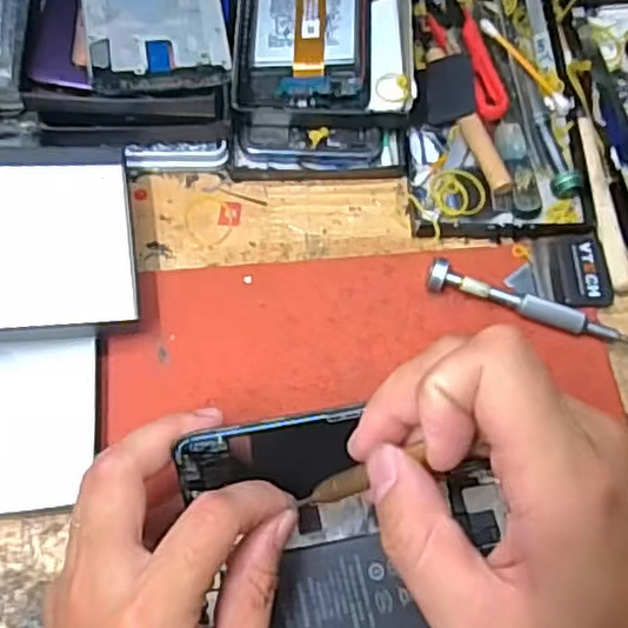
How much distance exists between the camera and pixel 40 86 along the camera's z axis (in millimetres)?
370

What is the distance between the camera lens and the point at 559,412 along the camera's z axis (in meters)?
0.21

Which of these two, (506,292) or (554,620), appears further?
(506,292)

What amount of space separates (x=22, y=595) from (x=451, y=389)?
23.0cm

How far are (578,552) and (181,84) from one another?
0.897 ft

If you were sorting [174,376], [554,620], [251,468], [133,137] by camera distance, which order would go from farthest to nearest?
[133,137]
[174,376]
[251,468]
[554,620]

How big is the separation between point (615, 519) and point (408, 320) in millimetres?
192

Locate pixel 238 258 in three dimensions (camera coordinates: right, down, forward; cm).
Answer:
(-4.1, -3.0, 40.4)

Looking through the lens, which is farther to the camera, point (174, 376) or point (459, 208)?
point (459, 208)

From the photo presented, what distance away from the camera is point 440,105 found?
0.44m

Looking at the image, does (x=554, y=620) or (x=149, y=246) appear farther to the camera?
(x=149, y=246)

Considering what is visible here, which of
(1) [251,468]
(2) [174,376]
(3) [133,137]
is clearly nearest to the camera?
(1) [251,468]

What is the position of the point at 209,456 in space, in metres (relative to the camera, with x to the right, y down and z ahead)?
(-0.040, 0.055, 0.291)

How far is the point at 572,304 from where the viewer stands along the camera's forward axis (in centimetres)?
39.7

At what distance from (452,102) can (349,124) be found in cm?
6.3

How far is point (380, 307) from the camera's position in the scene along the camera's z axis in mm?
392

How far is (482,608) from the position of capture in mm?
221

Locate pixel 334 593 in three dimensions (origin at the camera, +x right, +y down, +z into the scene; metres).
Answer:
(0.008, 0.120, 0.331)

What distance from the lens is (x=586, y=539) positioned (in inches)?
8.08

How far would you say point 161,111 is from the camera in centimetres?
38.3

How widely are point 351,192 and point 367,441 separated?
201mm

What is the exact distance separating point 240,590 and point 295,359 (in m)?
0.12

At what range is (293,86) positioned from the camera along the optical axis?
1.327 ft
